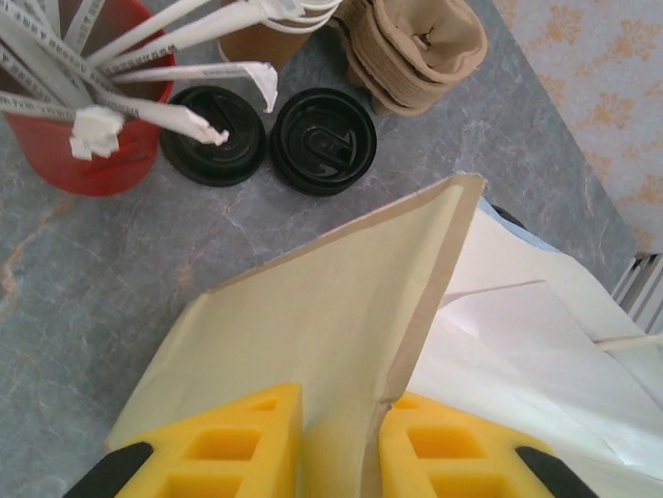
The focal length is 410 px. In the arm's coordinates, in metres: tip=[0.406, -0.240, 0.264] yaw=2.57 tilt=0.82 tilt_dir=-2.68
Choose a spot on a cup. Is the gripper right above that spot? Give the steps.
Cup: at (42, 139)
Where the gripper would land: (179, 362)
Error right in the image: about -0.091 m
Error up in the image: about 0.121 m
Image right, in the arm's axes = (cos(yaw), sin(yaw)) = (cos(2.57), sin(2.57)) = (-0.841, 0.541)
Image up, in the arm's axes = (-sin(yaw), cos(yaw)) = (-0.541, -0.841)
Move = error right * image right + error up * image up = -0.091 * (-0.841, 0.541) + 0.121 * (-0.541, -0.841) = (0.011, -0.151) m
Target = tip + move = (0.406, -0.240) + (0.011, -0.151) = (0.417, -0.391) m
Length of the move = sqrt(0.011^2 + (-0.151)^2) = 0.151 m
Lined up (within 0.02 m)? 0.151 >= 0.02, so no
